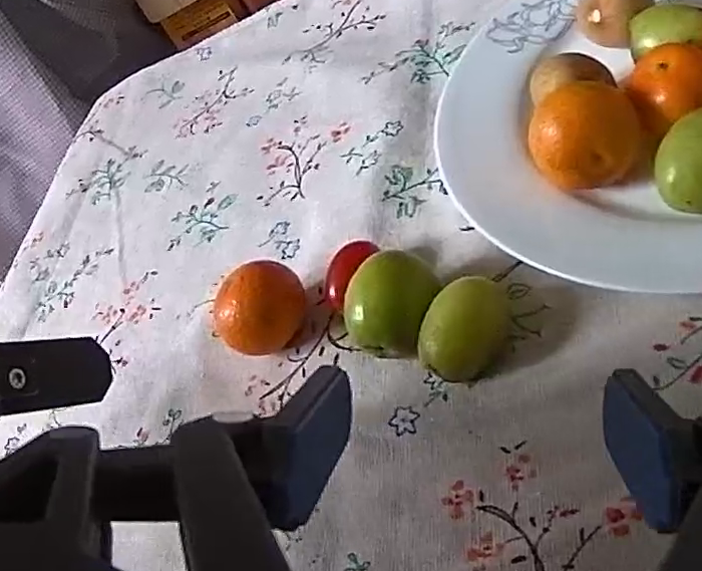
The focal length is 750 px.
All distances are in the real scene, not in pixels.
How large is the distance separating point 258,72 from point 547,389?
281 millimetres

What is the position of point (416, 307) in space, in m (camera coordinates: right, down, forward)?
(0.019, 0.006, 0.219)

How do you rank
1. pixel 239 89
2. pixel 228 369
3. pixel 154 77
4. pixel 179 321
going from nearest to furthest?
pixel 228 369
pixel 179 321
pixel 239 89
pixel 154 77

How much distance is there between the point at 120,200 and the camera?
39.9 cm

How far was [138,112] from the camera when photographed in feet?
1.50

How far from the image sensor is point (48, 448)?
0.286ft

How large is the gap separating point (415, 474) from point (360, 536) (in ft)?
0.08

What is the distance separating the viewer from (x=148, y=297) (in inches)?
12.82

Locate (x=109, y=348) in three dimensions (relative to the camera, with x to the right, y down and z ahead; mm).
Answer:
(-106, 29, 316)

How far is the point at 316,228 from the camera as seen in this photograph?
0.962ft

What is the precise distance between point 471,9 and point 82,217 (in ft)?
0.79

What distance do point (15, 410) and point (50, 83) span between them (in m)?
0.47

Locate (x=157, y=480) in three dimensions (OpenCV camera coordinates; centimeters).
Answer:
(-2.5, 2.5, 9.1)

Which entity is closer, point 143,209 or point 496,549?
point 496,549

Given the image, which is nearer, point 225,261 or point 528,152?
point 528,152

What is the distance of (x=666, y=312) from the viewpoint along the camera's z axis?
0.19 meters

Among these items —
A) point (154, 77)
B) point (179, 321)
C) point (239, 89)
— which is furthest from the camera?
point (154, 77)

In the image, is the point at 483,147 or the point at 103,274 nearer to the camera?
the point at 483,147

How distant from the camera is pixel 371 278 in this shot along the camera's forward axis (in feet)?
0.73

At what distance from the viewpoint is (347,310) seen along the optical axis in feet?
0.75

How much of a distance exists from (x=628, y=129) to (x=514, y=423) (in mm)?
94

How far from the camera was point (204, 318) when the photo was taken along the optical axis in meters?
0.30
